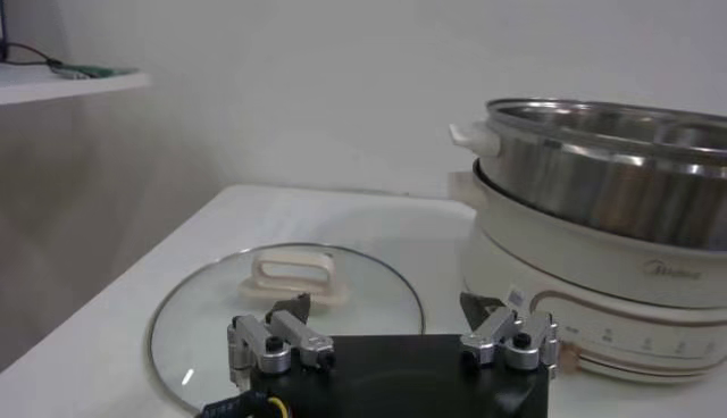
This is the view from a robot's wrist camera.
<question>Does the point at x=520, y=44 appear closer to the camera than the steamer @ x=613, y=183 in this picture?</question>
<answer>no</answer>
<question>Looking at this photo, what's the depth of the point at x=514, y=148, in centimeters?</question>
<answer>34 centimeters</answer>
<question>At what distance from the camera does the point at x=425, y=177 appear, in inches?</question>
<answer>29 inches</answer>
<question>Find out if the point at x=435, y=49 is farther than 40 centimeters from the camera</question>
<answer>yes</answer>
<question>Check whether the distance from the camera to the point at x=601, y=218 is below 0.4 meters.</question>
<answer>yes</answer>
